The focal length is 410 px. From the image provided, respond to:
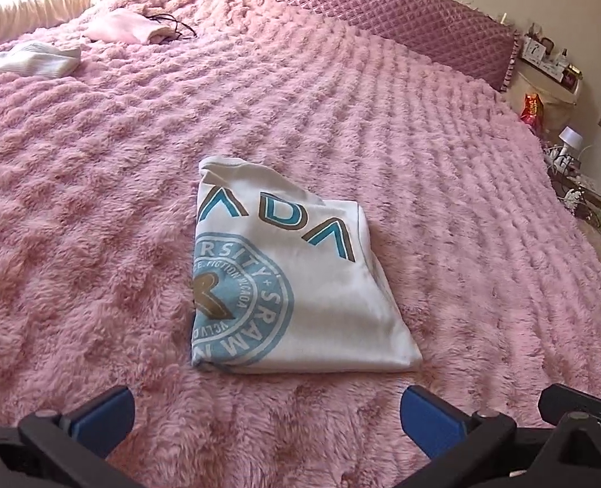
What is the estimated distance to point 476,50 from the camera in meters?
1.89

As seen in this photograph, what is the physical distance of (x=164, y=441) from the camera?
31.2 centimetres

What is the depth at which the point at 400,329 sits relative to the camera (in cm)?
48.4

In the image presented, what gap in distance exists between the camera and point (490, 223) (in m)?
0.83

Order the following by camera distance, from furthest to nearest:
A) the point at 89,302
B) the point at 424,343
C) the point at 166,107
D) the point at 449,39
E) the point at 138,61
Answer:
the point at 449,39, the point at 138,61, the point at 166,107, the point at 424,343, the point at 89,302

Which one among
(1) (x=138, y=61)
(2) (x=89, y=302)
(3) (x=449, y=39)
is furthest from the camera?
(3) (x=449, y=39)

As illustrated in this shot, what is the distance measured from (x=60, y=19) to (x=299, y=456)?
1.58 metres

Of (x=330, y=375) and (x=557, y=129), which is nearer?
(x=330, y=375)

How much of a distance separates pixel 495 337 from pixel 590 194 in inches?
57.33

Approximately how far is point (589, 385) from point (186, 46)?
53.75 inches

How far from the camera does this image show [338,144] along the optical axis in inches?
34.57

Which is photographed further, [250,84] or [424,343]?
[250,84]

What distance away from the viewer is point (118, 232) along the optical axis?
468 mm

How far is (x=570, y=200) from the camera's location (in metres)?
1.43

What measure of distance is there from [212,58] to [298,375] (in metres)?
1.03

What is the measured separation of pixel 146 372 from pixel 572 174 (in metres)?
1.94

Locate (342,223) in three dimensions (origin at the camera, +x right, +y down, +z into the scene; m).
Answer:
(0.061, -0.030, 0.598)

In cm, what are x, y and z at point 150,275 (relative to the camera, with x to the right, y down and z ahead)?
(-16.6, 3.2, 44.2)

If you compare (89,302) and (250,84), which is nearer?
(89,302)

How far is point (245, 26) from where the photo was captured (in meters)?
1.58

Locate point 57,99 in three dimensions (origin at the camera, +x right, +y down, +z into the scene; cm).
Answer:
(-45.8, -29.6, 67.6)

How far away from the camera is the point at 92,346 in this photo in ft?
1.17

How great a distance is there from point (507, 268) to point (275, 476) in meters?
0.58
